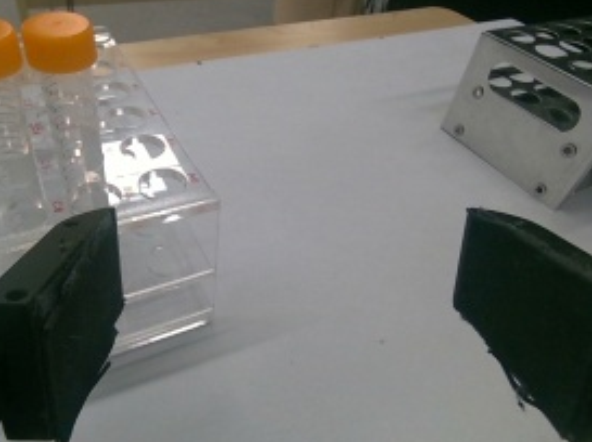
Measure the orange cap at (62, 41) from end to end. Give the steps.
True size ≈ 2.0 cm
Edge pixels: (25, 49), (93, 35)
Apparent size = √((93 - 25)² + (49 - 35)²) = 69 px
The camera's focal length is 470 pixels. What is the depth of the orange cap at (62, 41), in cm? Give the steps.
Depth = focal length · true size / apparent size = 470 · 2.0 / 69 = 13.6 cm
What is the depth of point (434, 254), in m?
0.26
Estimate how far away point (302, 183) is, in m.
0.29
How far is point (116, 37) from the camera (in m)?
2.04
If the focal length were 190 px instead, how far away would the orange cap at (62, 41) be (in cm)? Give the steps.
Depth = focal length · true size / apparent size = 190 · 2.0 / 69 = 5.5 cm
